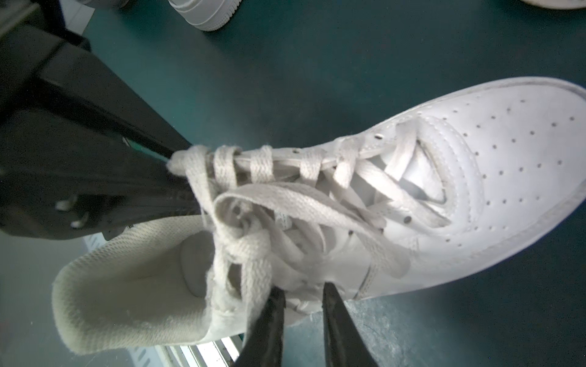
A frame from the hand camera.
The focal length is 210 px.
### Camera-wise, the point at (70,275) or the point at (293,90), which is closer?
(1) the point at (293,90)
(2) the point at (70,275)
2

### distance from camera to the point at (458,191)?
(1) 97 mm
(2) 185 mm
(3) 352 mm
1

### For this image, determine the depth of the point at (392,68).
(1) 172 mm
(2) 97 mm
(3) 54 mm
(4) 306 mm
1

### which one is more distant the point at (486,282) or the point at (225,166)
(1) the point at (486,282)
(2) the point at (225,166)
1

### Checking: how far is the point at (392,68) from the point at (458,191)?
(1) 254 mm
(2) 119 mm
2

